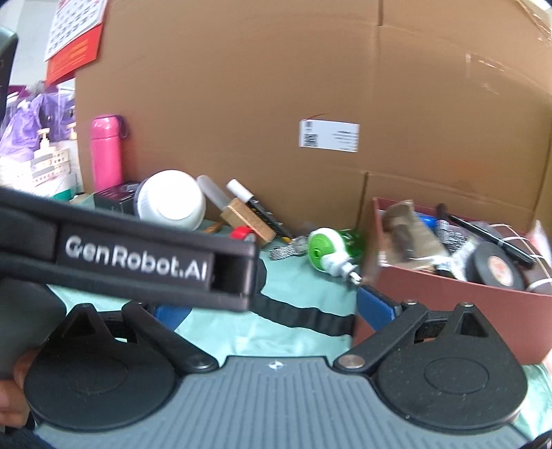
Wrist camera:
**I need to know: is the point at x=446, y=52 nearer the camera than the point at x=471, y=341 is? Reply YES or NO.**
NO

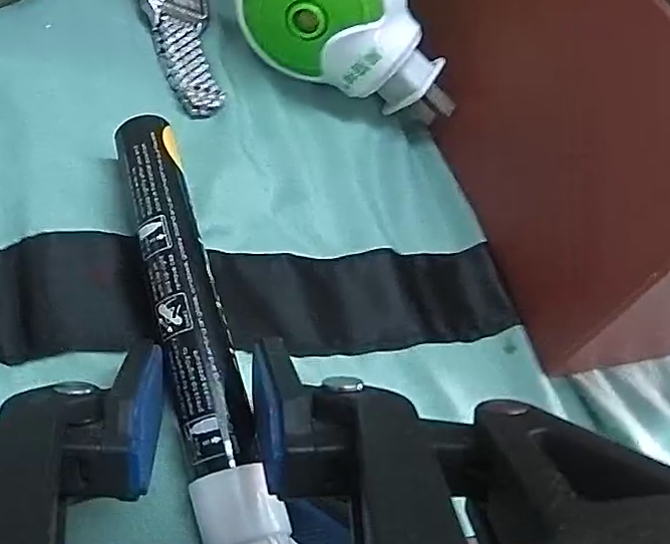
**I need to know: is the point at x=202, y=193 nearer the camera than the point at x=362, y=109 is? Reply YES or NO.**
YES

